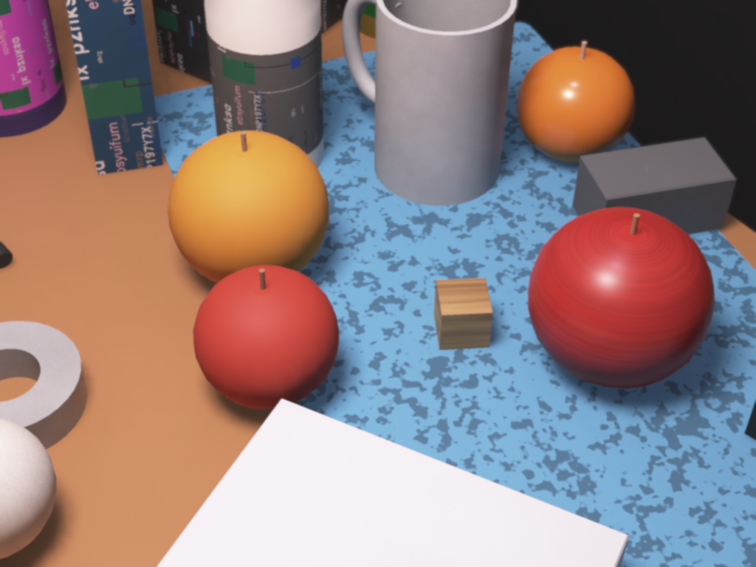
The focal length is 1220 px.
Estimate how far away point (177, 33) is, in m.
0.728
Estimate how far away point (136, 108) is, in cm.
65.1
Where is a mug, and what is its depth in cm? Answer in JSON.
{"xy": [435, 93], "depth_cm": 60.7}
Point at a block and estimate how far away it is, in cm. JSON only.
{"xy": [659, 183], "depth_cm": 61.7}
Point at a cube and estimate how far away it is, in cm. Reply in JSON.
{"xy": [463, 314], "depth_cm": 56.3}
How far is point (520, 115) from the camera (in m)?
0.669
